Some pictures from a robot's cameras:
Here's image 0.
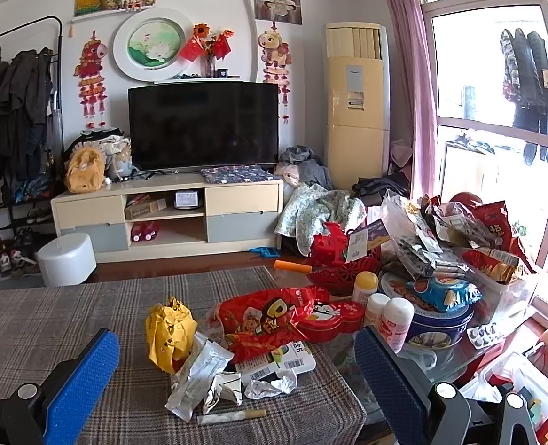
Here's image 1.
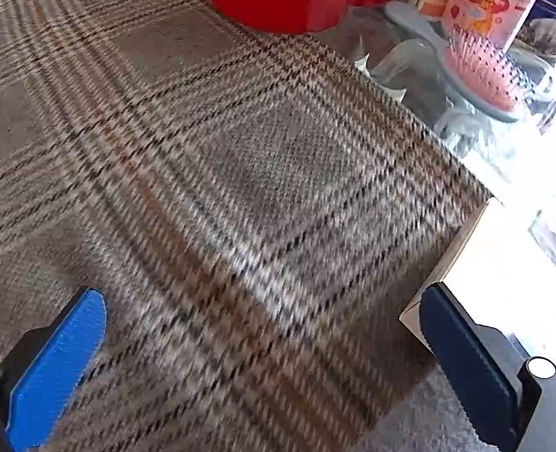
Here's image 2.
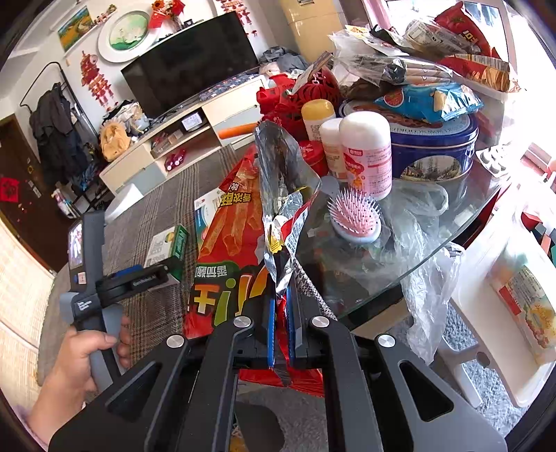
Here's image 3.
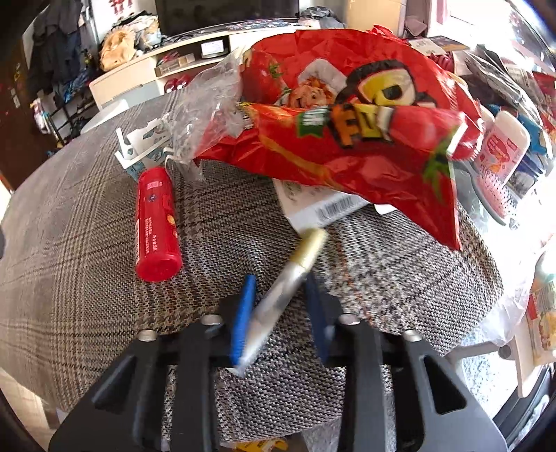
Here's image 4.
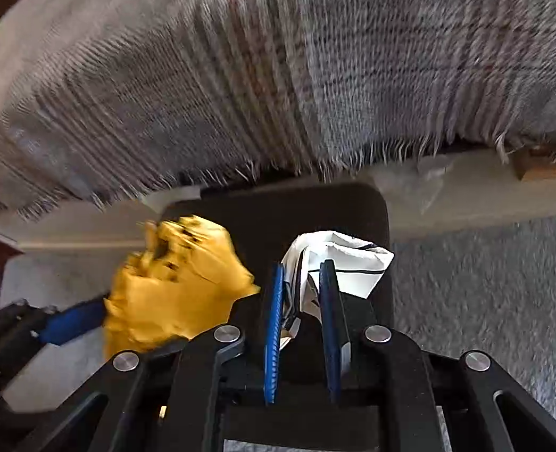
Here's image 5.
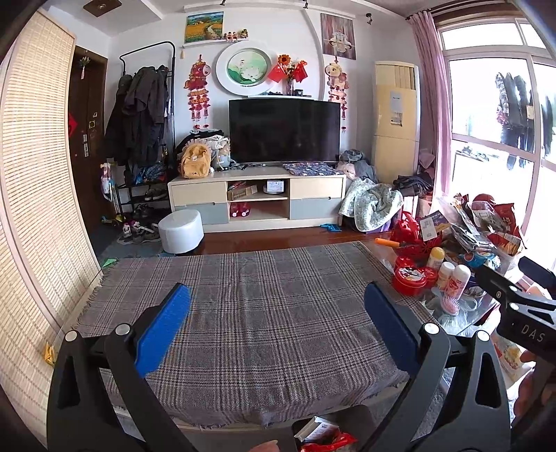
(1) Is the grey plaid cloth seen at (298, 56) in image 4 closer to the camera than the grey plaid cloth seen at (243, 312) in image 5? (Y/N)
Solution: Y.
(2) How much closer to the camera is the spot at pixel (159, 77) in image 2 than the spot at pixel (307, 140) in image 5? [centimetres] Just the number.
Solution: 70.4
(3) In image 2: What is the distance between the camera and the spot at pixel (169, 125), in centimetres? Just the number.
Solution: 135.9
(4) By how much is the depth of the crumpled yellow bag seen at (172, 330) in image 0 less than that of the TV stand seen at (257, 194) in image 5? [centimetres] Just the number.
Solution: 139.3
